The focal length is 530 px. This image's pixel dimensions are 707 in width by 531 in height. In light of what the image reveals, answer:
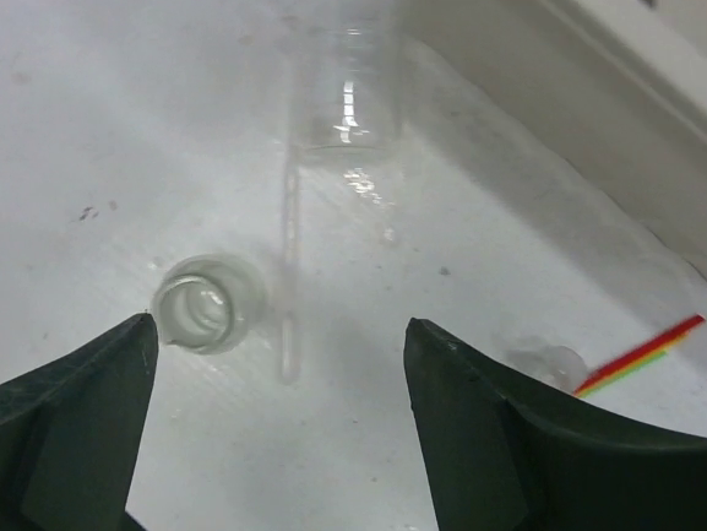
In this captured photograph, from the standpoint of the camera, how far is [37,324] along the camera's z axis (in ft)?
0.92

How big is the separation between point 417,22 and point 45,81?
20.5 centimetres

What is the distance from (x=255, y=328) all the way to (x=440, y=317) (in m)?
0.10

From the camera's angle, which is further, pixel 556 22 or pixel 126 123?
pixel 126 123

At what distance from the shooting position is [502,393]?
93 millimetres

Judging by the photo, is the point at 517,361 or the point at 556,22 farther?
the point at 517,361

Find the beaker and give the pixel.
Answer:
[348,90]

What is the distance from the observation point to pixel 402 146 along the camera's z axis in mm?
296

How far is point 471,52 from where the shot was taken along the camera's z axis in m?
0.26

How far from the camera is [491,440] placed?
9.0cm

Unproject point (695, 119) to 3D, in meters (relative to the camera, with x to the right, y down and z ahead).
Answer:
(0.097, -0.042, 0.163)

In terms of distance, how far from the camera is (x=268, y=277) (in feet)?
0.96

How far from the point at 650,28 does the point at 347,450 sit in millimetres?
238

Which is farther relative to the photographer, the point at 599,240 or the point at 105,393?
the point at 599,240

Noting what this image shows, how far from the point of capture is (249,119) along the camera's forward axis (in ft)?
0.94

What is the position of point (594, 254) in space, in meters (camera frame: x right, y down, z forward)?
(0.131, -0.006, 0.309)

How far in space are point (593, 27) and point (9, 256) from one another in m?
0.29

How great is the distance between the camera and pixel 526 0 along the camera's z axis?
18.0 centimetres
